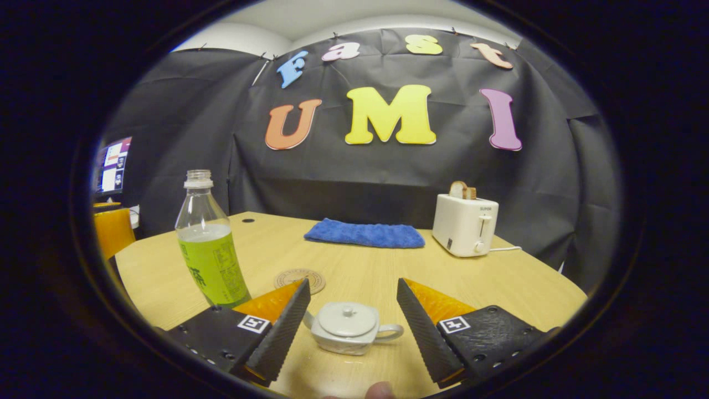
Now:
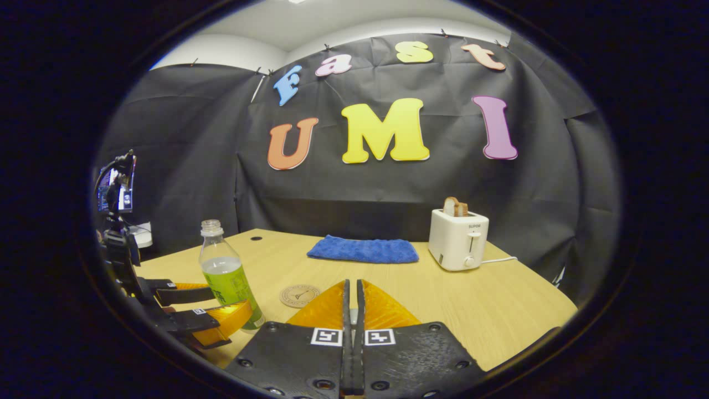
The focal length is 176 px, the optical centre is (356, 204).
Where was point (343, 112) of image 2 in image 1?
[349, 94]
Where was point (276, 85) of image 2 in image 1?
[279, 69]
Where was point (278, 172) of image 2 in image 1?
[275, 152]
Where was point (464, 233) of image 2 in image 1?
[475, 215]
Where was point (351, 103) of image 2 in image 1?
[357, 86]
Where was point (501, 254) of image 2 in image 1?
[505, 243]
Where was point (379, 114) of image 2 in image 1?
[386, 98]
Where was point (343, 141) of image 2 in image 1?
[346, 122]
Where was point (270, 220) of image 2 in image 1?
[263, 204]
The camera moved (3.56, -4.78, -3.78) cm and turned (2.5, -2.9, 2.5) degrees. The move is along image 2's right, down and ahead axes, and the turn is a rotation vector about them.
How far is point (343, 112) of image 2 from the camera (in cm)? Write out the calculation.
In image 1: (349, 94)
Lens distortion: too large to triangulate
Depth by eye ≈ 71.1 cm
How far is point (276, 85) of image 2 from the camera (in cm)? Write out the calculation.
In image 1: (279, 69)
Lens distortion: too large to triangulate
Depth by eye ≈ 88.4 cm
